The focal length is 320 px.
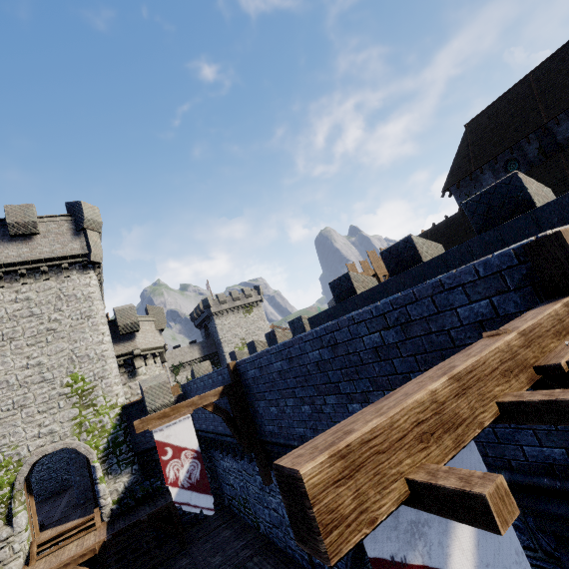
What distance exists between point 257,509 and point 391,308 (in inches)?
510

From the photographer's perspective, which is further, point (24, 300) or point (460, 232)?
point (460, 232)

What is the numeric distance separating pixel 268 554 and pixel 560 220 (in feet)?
46.7

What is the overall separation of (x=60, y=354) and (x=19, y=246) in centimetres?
665

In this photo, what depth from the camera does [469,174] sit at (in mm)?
29220

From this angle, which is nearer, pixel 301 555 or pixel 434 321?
pixel 434 321

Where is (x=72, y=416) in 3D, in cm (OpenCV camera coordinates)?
(-1113, 693, 1723)

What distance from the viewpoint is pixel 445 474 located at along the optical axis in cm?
133

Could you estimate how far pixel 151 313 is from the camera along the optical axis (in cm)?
2640

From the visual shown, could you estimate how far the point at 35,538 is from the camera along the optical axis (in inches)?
630

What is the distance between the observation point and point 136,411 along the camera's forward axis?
1824 centimetres

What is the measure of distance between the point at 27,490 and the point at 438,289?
71.0 feet

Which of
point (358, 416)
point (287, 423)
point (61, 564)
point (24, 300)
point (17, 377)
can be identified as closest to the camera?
point (358, 416)

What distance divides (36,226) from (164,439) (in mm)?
16280

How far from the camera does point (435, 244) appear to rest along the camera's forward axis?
31.7ft

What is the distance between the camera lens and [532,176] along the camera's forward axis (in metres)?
24.2

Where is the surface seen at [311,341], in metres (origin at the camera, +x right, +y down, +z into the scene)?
(0.61, 1.25, 7.03)

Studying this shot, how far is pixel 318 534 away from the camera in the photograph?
1.20m

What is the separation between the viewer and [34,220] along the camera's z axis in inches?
730

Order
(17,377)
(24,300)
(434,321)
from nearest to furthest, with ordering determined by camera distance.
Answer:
(434,321)
(17,377)
(24,300)

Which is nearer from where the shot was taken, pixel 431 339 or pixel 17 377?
pixel 431 339

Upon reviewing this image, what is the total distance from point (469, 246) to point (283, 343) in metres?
5.01

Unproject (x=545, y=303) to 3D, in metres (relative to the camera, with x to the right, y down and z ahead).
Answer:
(2.40, 0.18, 2.91)
